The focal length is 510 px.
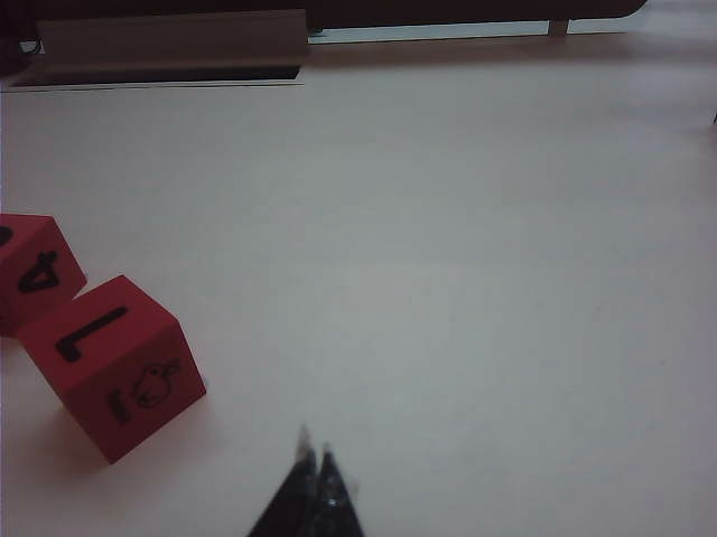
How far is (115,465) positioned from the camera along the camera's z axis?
224 mm

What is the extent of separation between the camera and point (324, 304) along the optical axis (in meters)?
0.30

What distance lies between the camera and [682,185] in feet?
1.22

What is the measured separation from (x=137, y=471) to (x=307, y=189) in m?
0.24

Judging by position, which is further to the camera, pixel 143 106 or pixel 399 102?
pixel 143 106

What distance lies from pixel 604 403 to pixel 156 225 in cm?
31.1

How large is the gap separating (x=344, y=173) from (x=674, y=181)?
9.78 inches

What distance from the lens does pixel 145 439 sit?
0.23 m

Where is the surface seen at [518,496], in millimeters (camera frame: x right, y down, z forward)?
(61, 91, 202)

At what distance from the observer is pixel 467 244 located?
0.33 m

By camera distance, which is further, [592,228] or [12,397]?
[592,228]

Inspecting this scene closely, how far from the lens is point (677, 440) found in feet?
0.71

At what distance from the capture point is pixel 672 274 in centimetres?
29.9

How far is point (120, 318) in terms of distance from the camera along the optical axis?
22.3 centimetres

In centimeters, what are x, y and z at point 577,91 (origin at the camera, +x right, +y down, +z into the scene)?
(21.6, -17.9, 52.1)

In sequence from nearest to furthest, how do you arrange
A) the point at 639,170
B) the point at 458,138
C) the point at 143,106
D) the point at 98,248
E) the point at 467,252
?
1. the point at 467,252
2. the point at 98,248
3. the point at 639,170
4. the point at 458,138
5. the point at 143,106

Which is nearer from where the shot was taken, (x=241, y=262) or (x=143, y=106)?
(x=241, y=262)

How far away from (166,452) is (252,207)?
7.99 inches

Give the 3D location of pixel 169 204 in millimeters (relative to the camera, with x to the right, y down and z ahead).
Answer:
(-152, -49, 397)

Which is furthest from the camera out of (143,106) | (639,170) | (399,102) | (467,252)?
(143,106)

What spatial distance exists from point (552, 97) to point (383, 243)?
289 millimetres

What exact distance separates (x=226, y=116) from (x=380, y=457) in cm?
41.7

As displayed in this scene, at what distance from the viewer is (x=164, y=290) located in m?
0.32
